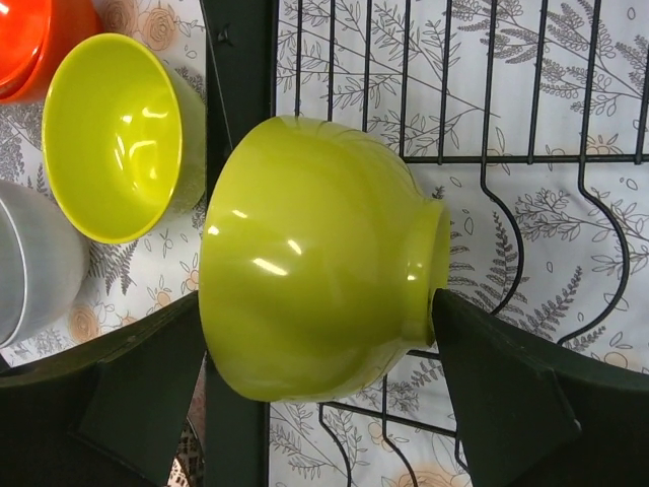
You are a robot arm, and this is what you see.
> If I'm looking through this camera, how far away is the spot at pixel 147,363? Round it. Spell it out.
Four inches.
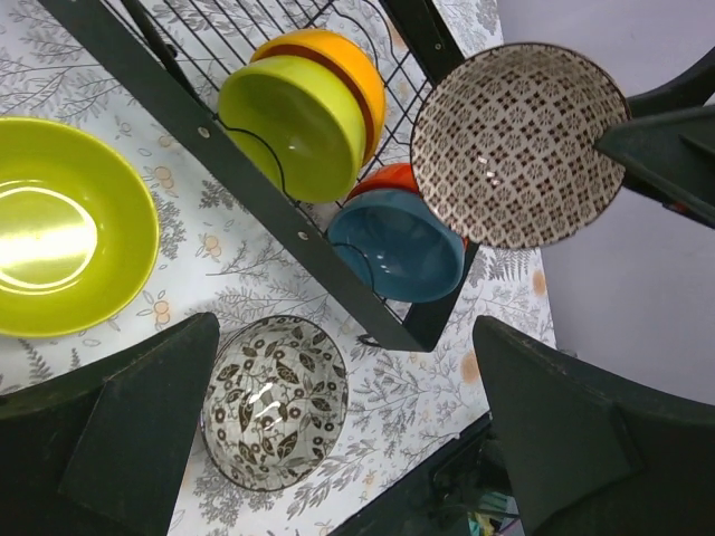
> If I'm looking through this camera, how far away is the spot at pixel 610,37? Round it. Spell it out.
Twenty-three inches.
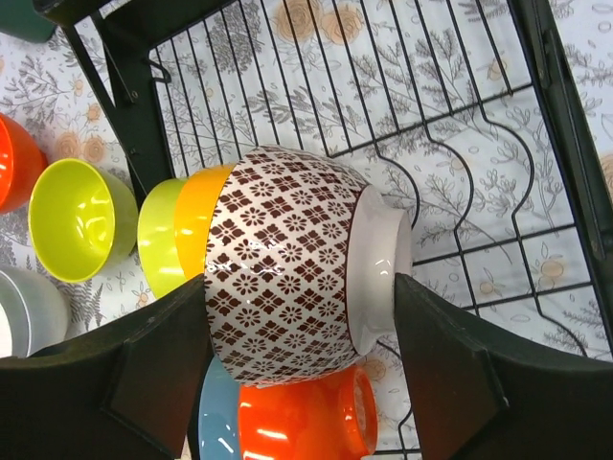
> If I'm looking through this camera, how far away is the spot at pixel 320,426? Round it. Spell it out.
Eight inches.
